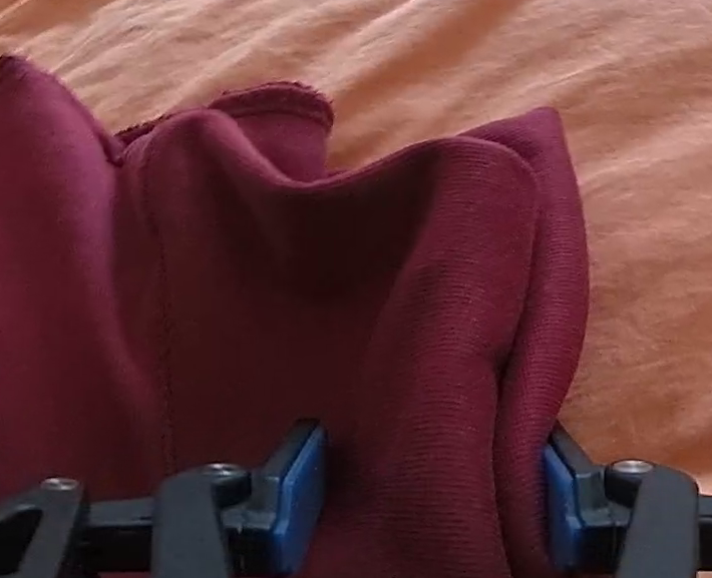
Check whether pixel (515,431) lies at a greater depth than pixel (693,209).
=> no
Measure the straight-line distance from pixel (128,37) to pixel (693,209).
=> around 275 mm
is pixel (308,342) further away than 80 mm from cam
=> yes
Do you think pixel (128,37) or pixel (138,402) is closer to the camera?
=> pixel (138,402)
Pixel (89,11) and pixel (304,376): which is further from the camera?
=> pixel (89,11)
